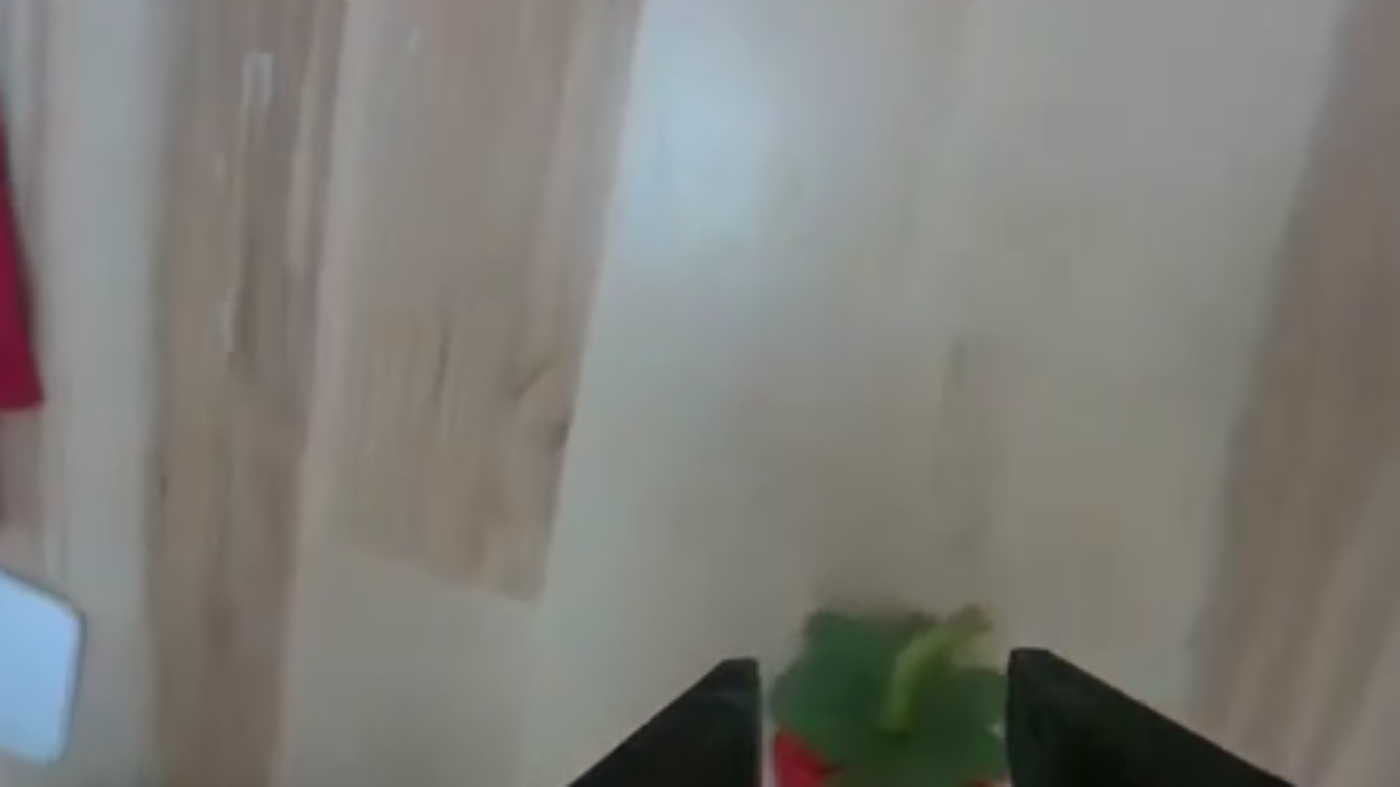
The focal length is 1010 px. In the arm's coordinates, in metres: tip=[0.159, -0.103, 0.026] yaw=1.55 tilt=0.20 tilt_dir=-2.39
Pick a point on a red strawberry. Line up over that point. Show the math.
Red strawberry: pixel (888, 769)
Where the gripper would land: (894, 589)
Gap right in the picture: about 0.000 m
Gap up in the picture: about -0.020 m
Picture right, in the arm's axes = (cos(yaw), sin(yaw)) = (cos(1.55), sin(1.55)) = (0.021, 1.000)
Picture up, in the arm's axes = (-sin(yaw), cos(yaw)) = (-1.000, 0.021)
Move = gap right * picture right + gap up * picture up = 0.000 * (0.021, 1.000) + (-0.020) * (-1.000, 0.021) = (0.020, 0.000) m
Goal = tip + move = (0.159, -0.103) + (0.020, 0.000) = (0.179, -0.103) m
Length of the move = sqrt(0.020^2 + 0.000^2) = 0.02000 m
Lined up before moving (within 0.02 m)? 0.02000 >= 0.02, so no
